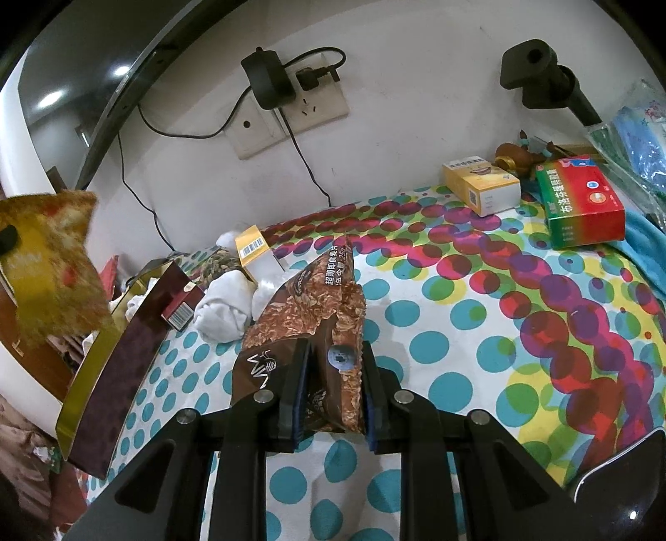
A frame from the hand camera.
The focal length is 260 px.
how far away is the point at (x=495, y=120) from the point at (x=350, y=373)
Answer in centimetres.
About 31.1 cm.
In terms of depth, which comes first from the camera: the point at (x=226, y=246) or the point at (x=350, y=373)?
The point at (x=350, y=373).
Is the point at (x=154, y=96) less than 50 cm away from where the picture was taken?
Yes.
